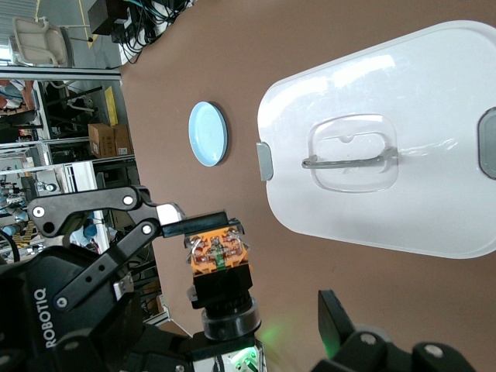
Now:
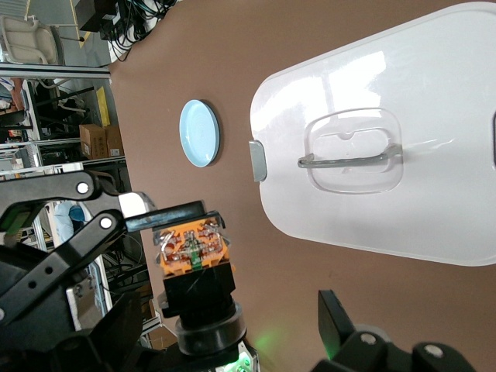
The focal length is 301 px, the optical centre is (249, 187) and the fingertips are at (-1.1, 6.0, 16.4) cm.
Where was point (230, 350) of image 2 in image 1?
[248, 336]
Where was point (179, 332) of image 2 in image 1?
[204, 320]
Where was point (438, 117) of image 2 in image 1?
[429, 123]
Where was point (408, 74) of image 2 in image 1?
[402, 84]
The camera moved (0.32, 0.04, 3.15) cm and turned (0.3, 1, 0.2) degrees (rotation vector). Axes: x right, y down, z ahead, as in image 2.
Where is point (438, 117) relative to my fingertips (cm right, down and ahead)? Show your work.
Same point in image 1: (429, 123)
Lens distortion: small
Corrected for the turn = (429, 123) rotated by (-0.3, -1, -0.2) degrees = (422, 125)
Shift in x = 422 - 438 = -16 px
Pixels from centre = 422 - 249 = 173 px
Depth = (focal length × move right - pixels from centre × move ahead) / shift = (301 × 0.32 - 173 × 3.15) / (-16) = (96.32 - 544.95) / (-16) = -448.63 / (-16) = 28.0 cm
Right of the camera ≈ 17.7 cm
Down from the camera ≈ -6.6 cm
From the fingertips = (right, down, depth) - fingertips = (17.7, -6.6, 28.0) - (-1.1, 6.0, 16.4) = (18.8, -12.6, 11.6) cm
Is that point where the fingertips would close? no
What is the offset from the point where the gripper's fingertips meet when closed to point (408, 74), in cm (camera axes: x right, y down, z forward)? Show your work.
Same point in image 1: (402, 84)
Lens distortion: small
Corrected for the turn = (402, 84) rotated by (-0.3, -1, -0.2) degrees = (395, 86)
Shift in x = 395 - 408 = -13 px
Pixels from centre = 395 - 249 = 146 px
Depth = (focal length × move right - pixels from centre × move ahead) / shift = (301 × 0.32 - 146 × 3.15) / (-13) = (96.32 - 459.9) / (-13) = -363.58 / (-13) = 28.0 cm
Right of the camera = (x - centre x) × depth / focal length = (408 - 249) × 28.0 / 301 = 14.8 cm
Down from the camera = (y - centre y) × depth / focal length = (74 - 187) × 28.0 / 301 = -10.5 cm
From the fingertips = (right, down, depth) - fingertips = (14.8, -10.5, 28.0) - (-1.1, 6.0, 16.4) = (15.9, -16.5, 11.6) cm
Is that point where the fingertips would close? no
